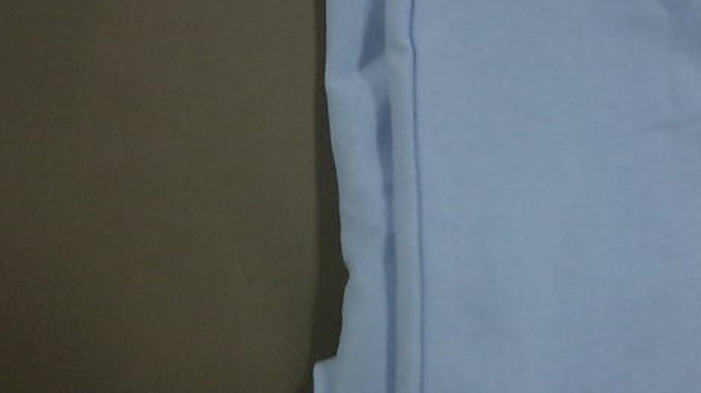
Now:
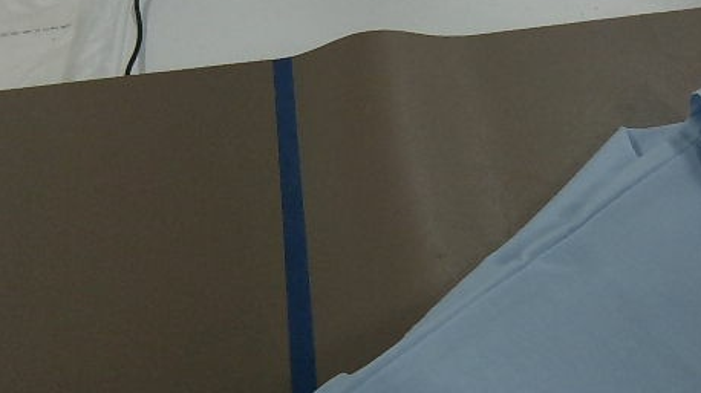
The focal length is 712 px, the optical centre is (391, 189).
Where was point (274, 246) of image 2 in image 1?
out of view
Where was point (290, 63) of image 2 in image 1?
out of view
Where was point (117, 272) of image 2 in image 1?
out of view
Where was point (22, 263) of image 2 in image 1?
out of view
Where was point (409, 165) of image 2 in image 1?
out of view
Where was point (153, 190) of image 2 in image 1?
out of view
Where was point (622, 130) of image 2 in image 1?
out of view
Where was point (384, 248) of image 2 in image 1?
out of view
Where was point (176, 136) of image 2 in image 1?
out of view
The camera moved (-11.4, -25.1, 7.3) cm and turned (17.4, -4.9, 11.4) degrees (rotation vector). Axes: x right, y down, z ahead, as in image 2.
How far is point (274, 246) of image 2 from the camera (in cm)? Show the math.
Match in image 1: out of view, so can't triangulate
Depth ≈ 31.3 cm
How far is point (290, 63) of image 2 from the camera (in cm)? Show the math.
Match in image 1: out of view, so can't triangulate
Depth ≈ 37.4 cm
